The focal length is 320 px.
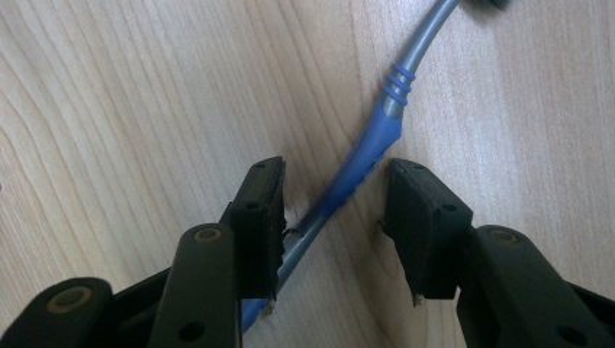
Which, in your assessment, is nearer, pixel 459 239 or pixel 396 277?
pixel 459 239

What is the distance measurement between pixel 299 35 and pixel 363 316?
10.3 cm

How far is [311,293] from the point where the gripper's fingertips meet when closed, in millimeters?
39

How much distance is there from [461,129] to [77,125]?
13.6 cm

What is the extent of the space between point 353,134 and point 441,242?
48 millimetres

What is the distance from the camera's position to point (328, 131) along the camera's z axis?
0.105m

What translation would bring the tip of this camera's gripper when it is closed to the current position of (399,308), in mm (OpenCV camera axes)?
(25, 42, 4)

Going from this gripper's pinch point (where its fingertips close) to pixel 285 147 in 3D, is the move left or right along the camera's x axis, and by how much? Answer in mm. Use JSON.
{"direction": "left", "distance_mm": 17}

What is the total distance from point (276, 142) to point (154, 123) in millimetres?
45

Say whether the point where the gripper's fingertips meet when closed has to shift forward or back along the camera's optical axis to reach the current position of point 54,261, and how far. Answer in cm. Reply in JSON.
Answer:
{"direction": "forward", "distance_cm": 1.8}

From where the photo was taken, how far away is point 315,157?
108mm

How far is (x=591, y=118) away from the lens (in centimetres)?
9.5

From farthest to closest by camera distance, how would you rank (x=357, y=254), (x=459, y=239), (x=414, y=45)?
1. (x=357, y=254)
2. (x=414, y=45)
3. (x=459, y=239)

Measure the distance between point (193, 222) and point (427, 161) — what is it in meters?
0.087

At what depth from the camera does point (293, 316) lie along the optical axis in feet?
0.403

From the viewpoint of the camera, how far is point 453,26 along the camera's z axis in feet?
0.309

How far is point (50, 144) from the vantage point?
119 millimetres

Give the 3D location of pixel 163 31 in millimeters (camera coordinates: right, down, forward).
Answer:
(-48, -48, 105)

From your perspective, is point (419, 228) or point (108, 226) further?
point (108, 226)

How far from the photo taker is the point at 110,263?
0.128 m

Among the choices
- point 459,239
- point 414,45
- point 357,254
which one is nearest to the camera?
point 459,239

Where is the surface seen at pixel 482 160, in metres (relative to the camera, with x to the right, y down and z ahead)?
(0.057, -0.005, 0.102)

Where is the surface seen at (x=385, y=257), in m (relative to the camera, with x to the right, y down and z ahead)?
(0.028, 0.030, 0.114)

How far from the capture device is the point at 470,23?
0.307ft

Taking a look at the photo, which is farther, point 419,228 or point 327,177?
point 327,177

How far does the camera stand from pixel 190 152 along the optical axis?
0.113 m

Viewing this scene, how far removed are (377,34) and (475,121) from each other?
0.041 metres
